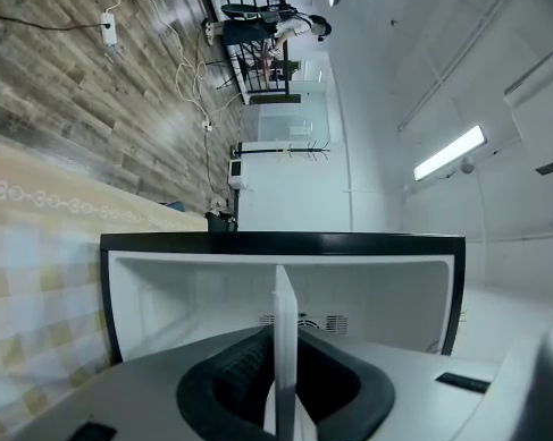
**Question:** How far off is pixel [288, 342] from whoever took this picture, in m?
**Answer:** 0.072

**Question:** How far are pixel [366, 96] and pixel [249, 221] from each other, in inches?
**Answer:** 135.5

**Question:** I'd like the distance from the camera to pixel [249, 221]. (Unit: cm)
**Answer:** 294.6

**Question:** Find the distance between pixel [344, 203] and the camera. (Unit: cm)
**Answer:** 276.4

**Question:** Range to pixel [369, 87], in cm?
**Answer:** 292.1

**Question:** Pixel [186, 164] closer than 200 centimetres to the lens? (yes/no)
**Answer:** yes

